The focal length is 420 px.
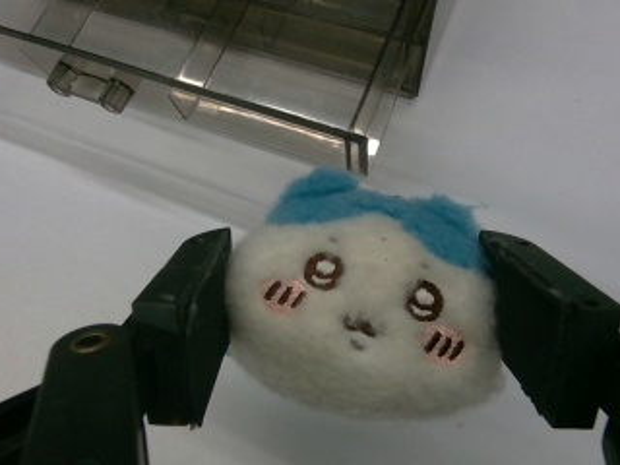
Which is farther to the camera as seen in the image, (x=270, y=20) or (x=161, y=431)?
(x=270, y=20)

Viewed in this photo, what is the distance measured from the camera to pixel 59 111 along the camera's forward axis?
0.226 meters

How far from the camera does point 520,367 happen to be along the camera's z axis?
72 mm

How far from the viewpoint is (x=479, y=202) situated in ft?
0.609

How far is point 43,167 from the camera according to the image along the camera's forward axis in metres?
0.214

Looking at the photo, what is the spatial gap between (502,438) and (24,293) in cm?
21.0

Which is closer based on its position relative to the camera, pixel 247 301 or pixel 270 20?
pixel 247 301

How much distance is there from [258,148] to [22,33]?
0.334 ft

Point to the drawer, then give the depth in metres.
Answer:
(198, 66), 0.227 metres

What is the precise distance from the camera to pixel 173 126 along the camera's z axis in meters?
0.215

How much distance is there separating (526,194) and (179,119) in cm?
17.1

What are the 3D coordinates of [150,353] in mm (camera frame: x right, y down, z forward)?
(-25, 19, 65)

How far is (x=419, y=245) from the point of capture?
2.87 inches

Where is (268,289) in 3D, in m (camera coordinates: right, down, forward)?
(-0.007, 0.010, 0.074)

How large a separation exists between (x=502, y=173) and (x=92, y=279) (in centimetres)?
19.2

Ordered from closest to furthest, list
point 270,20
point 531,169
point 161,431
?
point 161,431, point 531,169, point 270,20

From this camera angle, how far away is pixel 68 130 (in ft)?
0.725

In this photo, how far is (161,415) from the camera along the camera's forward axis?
0.219 feet
